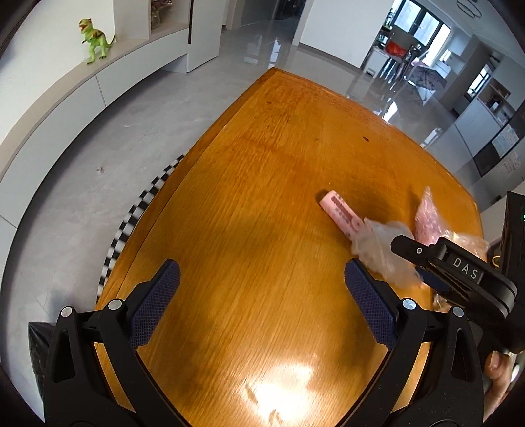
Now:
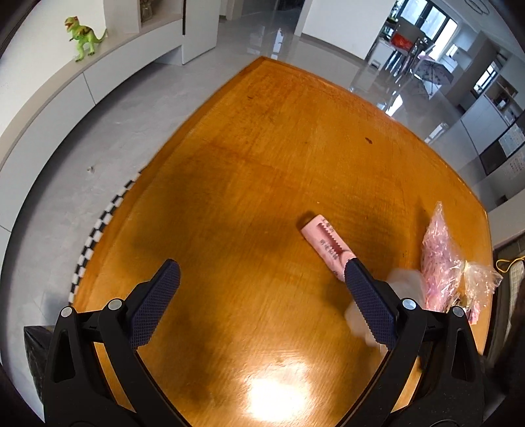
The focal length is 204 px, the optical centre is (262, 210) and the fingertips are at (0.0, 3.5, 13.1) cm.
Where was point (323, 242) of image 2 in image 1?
[337, 210]
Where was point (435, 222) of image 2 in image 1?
[424, 202]
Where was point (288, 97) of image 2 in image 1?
[299, 102]
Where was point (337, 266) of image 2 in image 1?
[349, 228]
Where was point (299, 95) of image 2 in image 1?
[307, 102]
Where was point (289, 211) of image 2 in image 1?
[308, 188]
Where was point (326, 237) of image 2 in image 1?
[339, 206]
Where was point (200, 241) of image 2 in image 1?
[241, 210]
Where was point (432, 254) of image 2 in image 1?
[424, 227]
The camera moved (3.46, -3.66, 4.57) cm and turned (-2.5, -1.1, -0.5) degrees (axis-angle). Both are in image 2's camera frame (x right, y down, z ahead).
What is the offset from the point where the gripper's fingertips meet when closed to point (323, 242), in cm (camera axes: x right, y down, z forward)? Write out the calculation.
In image 1: (337, 210)
Lens distortion: small
With the camera's turn undone = (337, 210) rotated by (2.5, 1.1, 0.5) degrees = (342, 202)
Parallax in y = 202 - 242 = -40 px
Pixels from centre = 202 - 210 = -8 px
Depth = (focal length * move down - pixels from centre * move ahead) / parallax = (204 * (-3.66) - (-8) * 4.57) / (-40) = (-746.64 - (-36.56)) / (-40) = -710.08 / (-40) = 17.8 cm
Right of the camera ~ 5.5 cm
Down from the camera ~ 2.9 cm
Offset = (right, down, depth) - fingertips = (5.5, 2.9, 17.8) - (0.0, 3.5, 13.1) = (5.5, -0.6, 4.7) cm
Is that point where the fingertips would close? no
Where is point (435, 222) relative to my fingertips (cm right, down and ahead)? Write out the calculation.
In image 1: (424, 202)
Lens distortion: too large to triangulate
Estimated depth ~ 19.9 cm
Right of the camera ~ 23.1 cm
Down from the camera ~ 1.5 cm
Offset = (right, down, depth) - fingertips = (23.1, 1.5, 19.9) - (0.0, 3.5, 13.1) = (23.1, -2.0, 6.8) cm
Is that point where the fingertips would close? no
